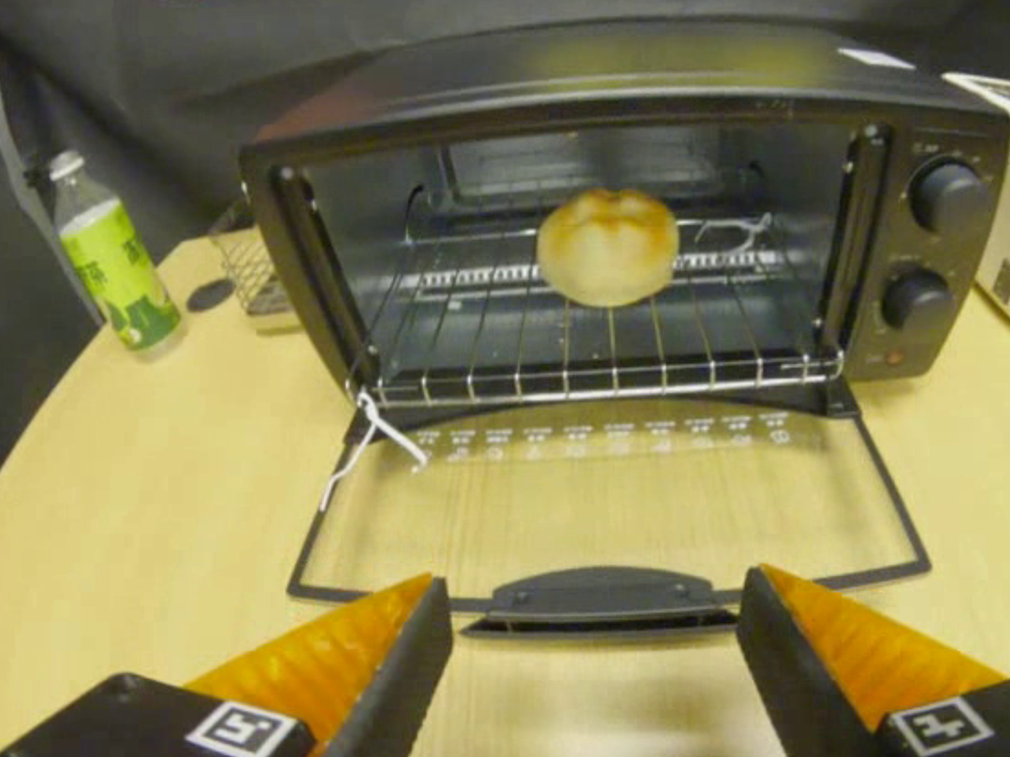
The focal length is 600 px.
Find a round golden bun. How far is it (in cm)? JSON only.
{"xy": [606, 236], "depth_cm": 25.6}
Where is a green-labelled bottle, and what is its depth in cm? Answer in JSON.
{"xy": [110, 258], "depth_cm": 33.6}
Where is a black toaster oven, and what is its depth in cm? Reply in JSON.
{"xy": [818, 158], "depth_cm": 26.0}
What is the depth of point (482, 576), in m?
0.252
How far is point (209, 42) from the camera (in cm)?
44.7
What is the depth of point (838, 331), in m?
0.290
